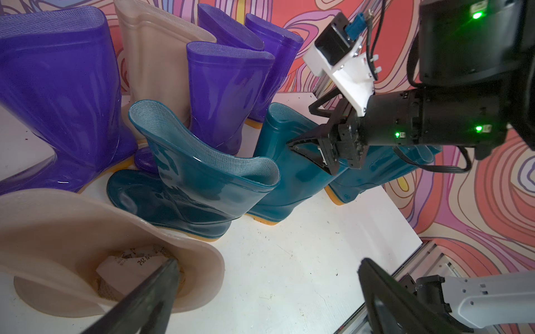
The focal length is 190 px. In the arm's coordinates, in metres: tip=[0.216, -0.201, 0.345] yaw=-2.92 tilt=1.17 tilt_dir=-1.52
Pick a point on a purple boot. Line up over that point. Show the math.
Purple boot: pixel (60, 88)
Spot straight below the gripper: (200, 308)
Gap right in the picture ≈ -0.236 m
Gap up in the picture ≈ 0.198 m
Picture right, in the arm's axes = (cos(yaw), sin(yaw)) = (cos(-2.92), sin(-2.92)) = (-0.976, -0.220)
Picture up, in the arm's axes = (-sin(yaw), cos(yaw)) = (0.220, -0.976)
Move = gap right × picture right + gap up × picture up = -0.236 × (-0.976, -0.220) + 0.198 × (0.220, -0.976) = (0.274, -0.141) m
Target = tip + move = (0.216, -0.201) + (0.274, -0.141) = (0.490, -0.342) m
Distance to move = √(0.274² + (-0.141)²) = 0.308 m
Already lined up (within 0.02 m)? 0.308 ≥ 0.02, so no
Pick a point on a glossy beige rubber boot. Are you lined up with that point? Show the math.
Glossy beige rubber boot: pixel (157, 34)
Spot straight below the gripper: (200, 308)
Gap right in the picture ≈ -0.169 m
Gap up in the picture ≈ 0.337 m
Picture right, in the arm's axes = (cos(yaw), sin(yaw)) = (cos(-2.92), sin(-2.92)) = (-0.976, -0.220)
Picture up, in the arm's axes = (-sin(yaw), cos(yaw)) = (0.220, -0.976)
Move = gap right × picture right + gap up × picture up = -0.169 × (-0.976, -0.220) + 0.337 × (0.220, -0.976) = (0.239, -0.292) m
Target = tip + move = (0.216, -0.201) + (0.239, -0.292) = (0.455, -0.493) m
Distance to move = √(0.239² + (-0.292)²) = 0.377 m
Lined up (within 0.02 m)? 0.377 ≥ 0.02, so no
